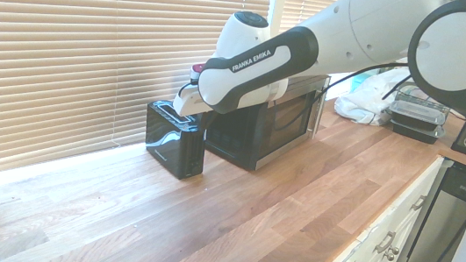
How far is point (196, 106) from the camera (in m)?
0.775
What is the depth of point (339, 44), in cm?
46.2
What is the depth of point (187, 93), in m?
0.736
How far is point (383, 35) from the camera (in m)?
0.423
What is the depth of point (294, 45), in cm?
47.9
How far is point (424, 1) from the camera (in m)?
0.381
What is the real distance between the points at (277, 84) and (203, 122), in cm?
27.6
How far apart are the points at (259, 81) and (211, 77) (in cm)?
9.8
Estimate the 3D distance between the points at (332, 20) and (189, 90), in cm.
36.3
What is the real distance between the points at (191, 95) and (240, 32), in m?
0.172
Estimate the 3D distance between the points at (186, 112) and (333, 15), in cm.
41.2
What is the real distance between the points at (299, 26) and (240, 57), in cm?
11.0
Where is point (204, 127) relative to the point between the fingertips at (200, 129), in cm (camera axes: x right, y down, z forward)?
1.2, -0.4, -2.2
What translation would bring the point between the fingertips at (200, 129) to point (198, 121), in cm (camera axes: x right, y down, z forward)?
-0.1, -1.9, -2.7
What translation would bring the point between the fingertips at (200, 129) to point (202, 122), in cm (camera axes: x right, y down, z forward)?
1.0, -1.7, -4.5
